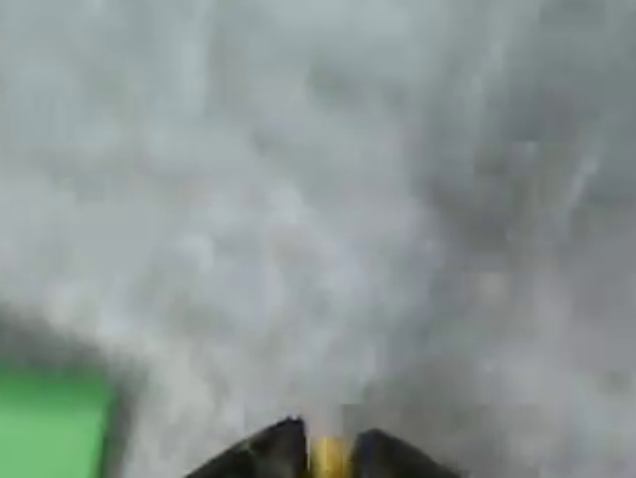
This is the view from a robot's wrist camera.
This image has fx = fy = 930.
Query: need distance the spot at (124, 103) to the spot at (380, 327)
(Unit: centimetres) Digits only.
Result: 5
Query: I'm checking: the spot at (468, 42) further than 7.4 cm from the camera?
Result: Yes
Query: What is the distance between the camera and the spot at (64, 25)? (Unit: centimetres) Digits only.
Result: 13
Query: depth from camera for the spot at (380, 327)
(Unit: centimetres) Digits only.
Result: 14
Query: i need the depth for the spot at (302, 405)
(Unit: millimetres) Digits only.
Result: 149
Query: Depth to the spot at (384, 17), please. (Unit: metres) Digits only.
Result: 0.12
